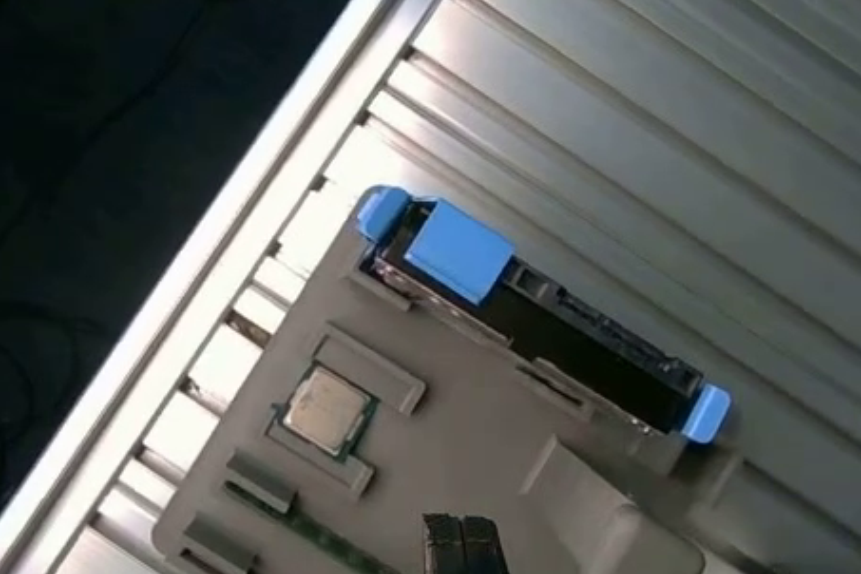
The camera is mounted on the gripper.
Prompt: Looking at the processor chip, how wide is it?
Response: 3.6 cm

